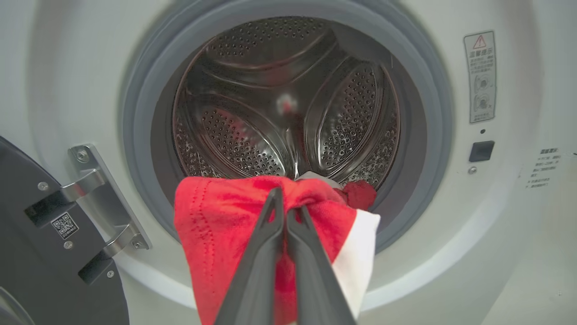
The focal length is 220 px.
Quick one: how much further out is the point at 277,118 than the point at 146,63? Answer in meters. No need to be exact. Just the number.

0.36

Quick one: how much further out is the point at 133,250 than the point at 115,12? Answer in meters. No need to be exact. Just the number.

0.12

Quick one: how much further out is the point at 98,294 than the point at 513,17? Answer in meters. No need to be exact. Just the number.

0.05

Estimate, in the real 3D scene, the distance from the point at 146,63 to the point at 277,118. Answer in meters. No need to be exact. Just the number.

0.37

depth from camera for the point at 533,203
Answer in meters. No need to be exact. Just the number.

0.22

